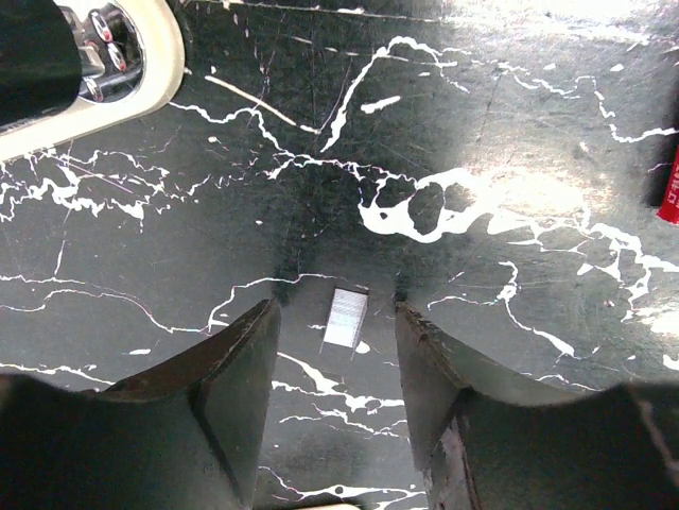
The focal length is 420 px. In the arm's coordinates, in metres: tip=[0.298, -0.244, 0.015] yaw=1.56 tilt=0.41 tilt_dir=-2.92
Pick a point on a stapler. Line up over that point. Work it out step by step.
Stapler: at (96, 64)
Going straight down, the gripper lands at: (337, 304)
Offset right in the image ≈ -0.056 m
Offset up in the image ≈ 0.081 m
Image right, in the arm's axes = (cos(yaw), sin(yaw)) = (cos(1.56), sin(1.56)) = (0.011, 1.000)
Image up, in the arm's axes = (-sin(yaw), cos(yaw)) = (-1.000, 0.011)
Move = offset right × image right + offset up × image up = -0.056 × (0.011, 1.000) + 0.081 × (-1.000, 0.011) = (-0.082, -0.055) m
Target = tip + move = (0.298, -0.244) + (-0.082, -0.055) = (0.216, -0.299) m
Distance to move = √((-0.082)² + (-0.055)²) = 0.099 m
Lined up before the move (within 0.02 m)? 0.099 ≥ 0.02, so no
